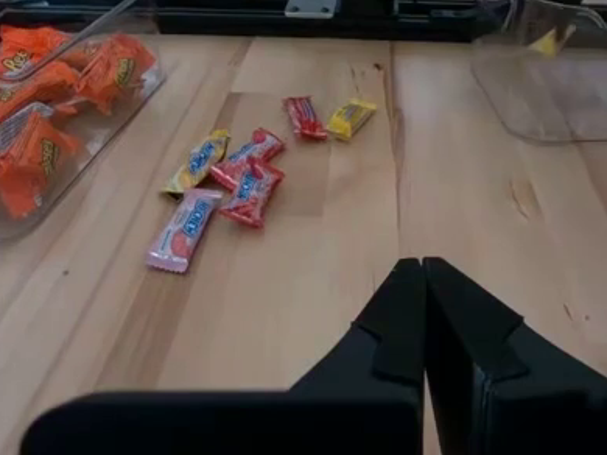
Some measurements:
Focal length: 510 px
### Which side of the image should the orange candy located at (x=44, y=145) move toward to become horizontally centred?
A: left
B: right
B

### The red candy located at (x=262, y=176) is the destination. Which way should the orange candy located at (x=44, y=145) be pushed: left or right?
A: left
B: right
B

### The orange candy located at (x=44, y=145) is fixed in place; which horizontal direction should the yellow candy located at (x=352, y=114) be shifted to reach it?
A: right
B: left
B

